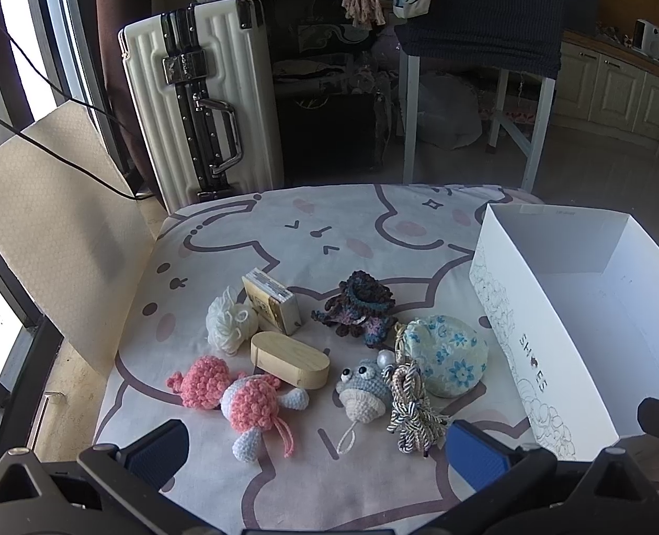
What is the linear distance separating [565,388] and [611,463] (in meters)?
0.26

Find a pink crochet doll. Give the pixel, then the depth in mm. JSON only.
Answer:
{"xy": [234, 396], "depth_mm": 336}

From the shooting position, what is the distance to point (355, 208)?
2.126 ft

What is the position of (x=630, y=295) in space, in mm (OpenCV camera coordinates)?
(454, 21, 459)

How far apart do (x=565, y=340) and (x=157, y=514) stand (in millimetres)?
331

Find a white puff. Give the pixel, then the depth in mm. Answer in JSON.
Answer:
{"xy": [228, 320], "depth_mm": 414}

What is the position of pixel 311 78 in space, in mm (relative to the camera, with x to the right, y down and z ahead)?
(-45, -532, 999)

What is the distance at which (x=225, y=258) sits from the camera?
571 millimetres

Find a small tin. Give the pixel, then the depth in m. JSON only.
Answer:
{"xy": [272, 300], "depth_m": 0.424}

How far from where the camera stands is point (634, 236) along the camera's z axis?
1.467 ft

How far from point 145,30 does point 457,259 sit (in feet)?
2.03

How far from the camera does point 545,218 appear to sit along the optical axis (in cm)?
45.7

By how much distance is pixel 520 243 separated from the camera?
1.577ft

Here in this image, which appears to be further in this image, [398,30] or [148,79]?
[398,30]

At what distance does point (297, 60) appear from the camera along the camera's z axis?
3.921 ft

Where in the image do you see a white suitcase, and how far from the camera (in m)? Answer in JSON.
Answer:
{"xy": [208, 97], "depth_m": 0.600}

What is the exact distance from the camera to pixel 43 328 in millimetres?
417

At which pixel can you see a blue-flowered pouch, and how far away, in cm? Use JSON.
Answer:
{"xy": [449, 362], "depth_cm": 37.9}

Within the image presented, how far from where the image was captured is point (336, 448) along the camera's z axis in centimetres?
34.0

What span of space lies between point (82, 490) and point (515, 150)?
59.99 inches

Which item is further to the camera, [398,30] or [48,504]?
[398,30]

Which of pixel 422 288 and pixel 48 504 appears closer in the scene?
pixel 48 504

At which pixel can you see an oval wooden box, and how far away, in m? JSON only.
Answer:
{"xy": [291, 359], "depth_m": 0.383}
